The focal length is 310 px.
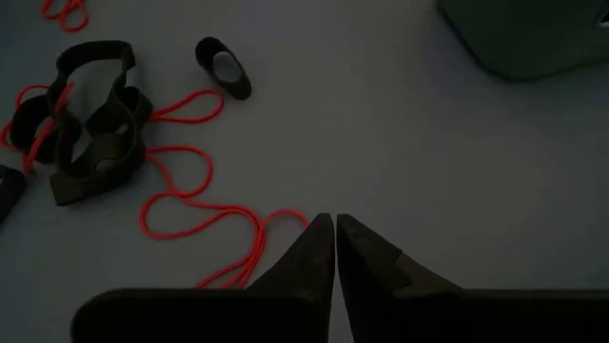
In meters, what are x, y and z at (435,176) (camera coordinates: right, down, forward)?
(0.079, 0.002, 0.190)

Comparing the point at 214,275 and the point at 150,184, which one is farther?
the point at 150,184

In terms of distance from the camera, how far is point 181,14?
28.1 cm

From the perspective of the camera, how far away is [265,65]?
243 mm

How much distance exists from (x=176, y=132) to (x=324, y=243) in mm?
182

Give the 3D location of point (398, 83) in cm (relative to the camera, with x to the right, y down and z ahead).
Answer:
(6.6, -6.5, 22.3)

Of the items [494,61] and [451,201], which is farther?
[494,61]

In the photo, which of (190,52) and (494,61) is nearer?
(494,61)

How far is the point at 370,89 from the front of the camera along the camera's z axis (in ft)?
0.733

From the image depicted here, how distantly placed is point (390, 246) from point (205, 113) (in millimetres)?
189

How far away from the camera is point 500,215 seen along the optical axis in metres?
0.176

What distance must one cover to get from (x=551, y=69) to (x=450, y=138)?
77mm

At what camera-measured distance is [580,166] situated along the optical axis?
18.4 centimetres

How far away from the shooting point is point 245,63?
0.809 ft

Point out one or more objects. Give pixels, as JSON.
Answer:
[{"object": "short black band", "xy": [224, 67]}]

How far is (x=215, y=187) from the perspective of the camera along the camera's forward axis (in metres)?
0.202

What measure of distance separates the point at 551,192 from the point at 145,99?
0.271 m

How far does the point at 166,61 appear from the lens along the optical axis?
0.842 ft
